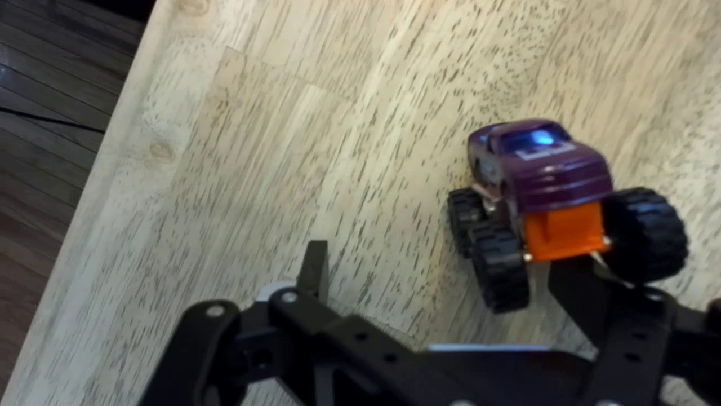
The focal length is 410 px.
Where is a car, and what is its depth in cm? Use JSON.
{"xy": [542, 210], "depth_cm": 11.7}
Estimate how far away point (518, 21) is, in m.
0.168
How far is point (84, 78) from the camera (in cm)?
118.5
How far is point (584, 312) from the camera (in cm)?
13.5
